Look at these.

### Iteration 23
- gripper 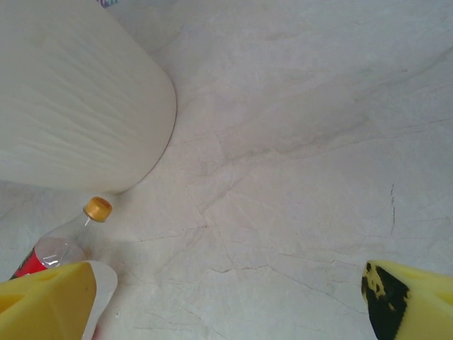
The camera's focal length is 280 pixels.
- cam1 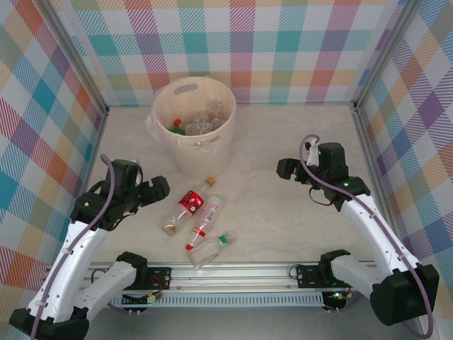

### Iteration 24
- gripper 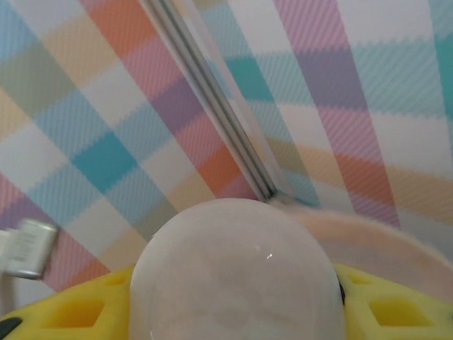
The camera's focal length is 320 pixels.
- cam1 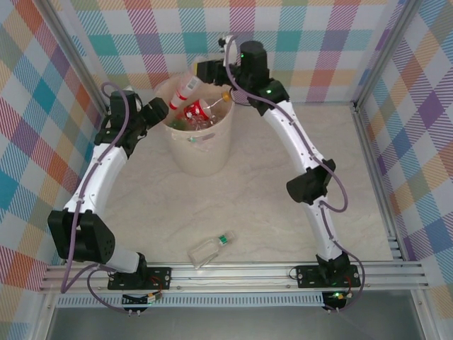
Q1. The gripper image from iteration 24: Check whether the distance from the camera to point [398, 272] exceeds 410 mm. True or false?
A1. false

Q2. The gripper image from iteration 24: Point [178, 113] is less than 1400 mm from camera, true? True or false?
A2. true

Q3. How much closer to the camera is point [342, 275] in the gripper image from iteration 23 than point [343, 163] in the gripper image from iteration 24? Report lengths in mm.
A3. 260 mm

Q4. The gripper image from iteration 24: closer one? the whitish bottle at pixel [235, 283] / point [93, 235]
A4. the whitish bottle at pixel [235, 283]

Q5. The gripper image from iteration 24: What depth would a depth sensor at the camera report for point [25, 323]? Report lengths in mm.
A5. 63 mm

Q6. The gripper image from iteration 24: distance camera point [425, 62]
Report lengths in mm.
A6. 292 mm

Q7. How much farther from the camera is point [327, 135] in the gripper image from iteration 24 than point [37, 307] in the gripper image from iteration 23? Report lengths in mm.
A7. 416 mm

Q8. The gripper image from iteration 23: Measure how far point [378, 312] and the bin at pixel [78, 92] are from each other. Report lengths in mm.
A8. 288 mm

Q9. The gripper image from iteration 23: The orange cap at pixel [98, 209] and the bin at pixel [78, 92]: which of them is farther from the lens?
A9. the orange cap

